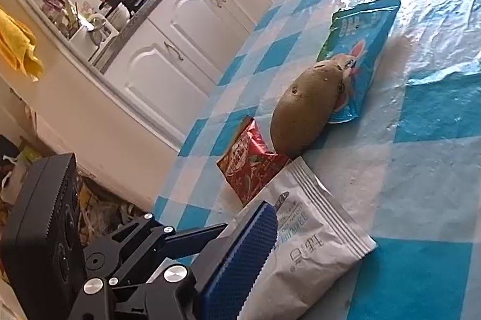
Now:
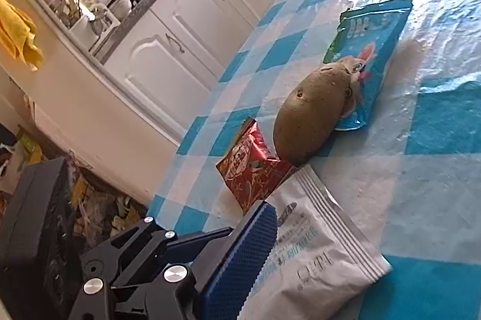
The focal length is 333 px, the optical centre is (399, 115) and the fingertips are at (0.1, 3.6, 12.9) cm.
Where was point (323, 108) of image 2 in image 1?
[316, 102]
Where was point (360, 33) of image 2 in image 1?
[351, 32]
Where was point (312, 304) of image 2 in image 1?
[304, 283]
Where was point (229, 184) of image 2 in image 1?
[229, 180]
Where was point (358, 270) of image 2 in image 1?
[346, 249]
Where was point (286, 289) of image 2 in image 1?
[279, 271]
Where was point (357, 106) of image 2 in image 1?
[349, 100]
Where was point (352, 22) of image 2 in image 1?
[344, 22]
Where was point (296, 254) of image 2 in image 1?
[289, 238]
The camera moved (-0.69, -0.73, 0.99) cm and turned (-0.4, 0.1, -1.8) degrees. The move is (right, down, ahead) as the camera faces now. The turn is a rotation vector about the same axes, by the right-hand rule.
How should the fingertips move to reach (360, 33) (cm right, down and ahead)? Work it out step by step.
Same point in image 1: (351, 32)
Lens distortion: small
With the camera's turn undone = (351, 32) rotated by (0.4, -0.1, 1.8) degrees = (353, 28)
Shift in x = 353 − 360 = -7 px, too small to triangulate
Depth ≈ 26.6 cm
Right of the camera ≈ -3.2 cm
Down from the camera ≈ -6.7 cm
From the fingertips = (right, down, depth) − fingertips = (-3.2, -6.7, 26.6) − (0.1, 3.6, 12.9) = (-3.3, -10.3, 13.7) cm
Between the fingers? no
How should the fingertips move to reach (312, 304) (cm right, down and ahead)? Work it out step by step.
Same point in image 1: (304, 283)
Lens distortion: too large to triangulate
Depth ≈ 13.9 cm
Right of the camera ≈ -4.2 cm
Down from the camera ≈ 9.2 cm
From the fingertips = (right, down, depth) − fingertips = (-4.2, 9.2, 13.9) − (0.1, 3.6, 12.9) = (-4.3, 5.6, 1.0) cm
Between the fingers? no
